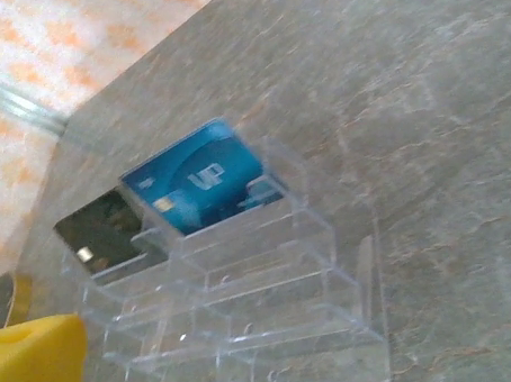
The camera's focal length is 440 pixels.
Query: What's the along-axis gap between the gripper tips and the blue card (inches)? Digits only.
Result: 5.6
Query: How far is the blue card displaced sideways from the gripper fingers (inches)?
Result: 2.3 to the left
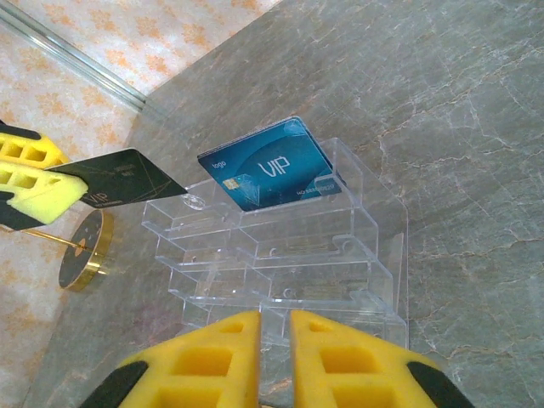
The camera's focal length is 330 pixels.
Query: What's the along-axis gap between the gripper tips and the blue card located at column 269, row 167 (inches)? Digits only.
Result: 4.9
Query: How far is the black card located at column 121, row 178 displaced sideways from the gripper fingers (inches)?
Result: 3.8 to the left
